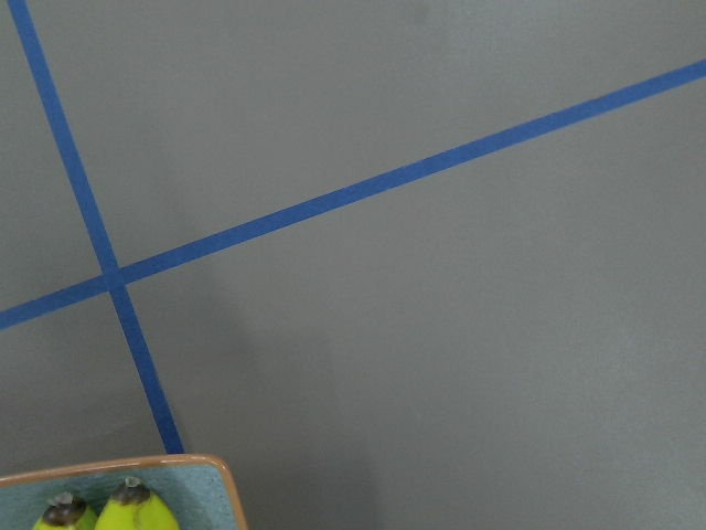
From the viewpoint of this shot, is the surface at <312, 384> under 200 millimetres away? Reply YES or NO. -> NO
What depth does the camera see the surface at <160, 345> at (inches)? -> 11.8 inches
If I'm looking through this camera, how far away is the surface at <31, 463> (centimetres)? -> 29.8 centimetres
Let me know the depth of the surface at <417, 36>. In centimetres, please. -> 30.7 centimetres
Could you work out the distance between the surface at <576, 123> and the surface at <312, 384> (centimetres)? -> 22.2 centimetres
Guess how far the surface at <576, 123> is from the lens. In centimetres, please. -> 30.8 centimetres
